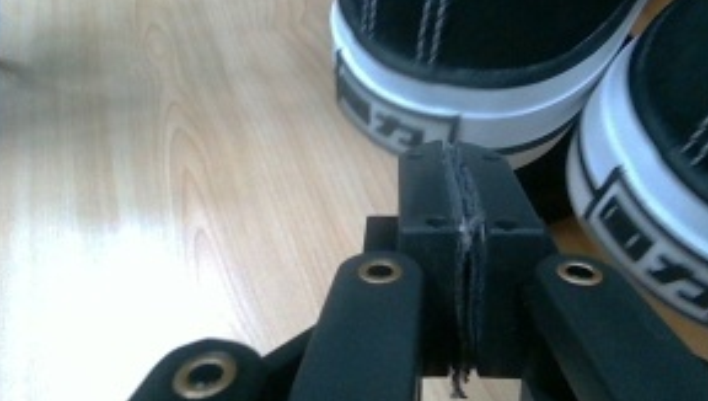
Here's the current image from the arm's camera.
> Give the 3D distance separating the spot at (60,25) and the spot at (293,35).
About 20.1 centimeters.
> how far away is the spot at (70,212) from the spot at (161,284)
About 8.7 centimeters.
> the camera and the spot at (70,212) less than 29 centimeters apart? Yes or no?
No.
> Next, the distance between the spot at (448,286) and the spot at (244,107).
About 34.5 centimeters.
> Could you estimate how far the spot at (293,35) is from the camera?
About 44.6 centimeters.
> If I'm looking through this camera, how far away is the spot at (60,25)?
About 46.5 centimeters.
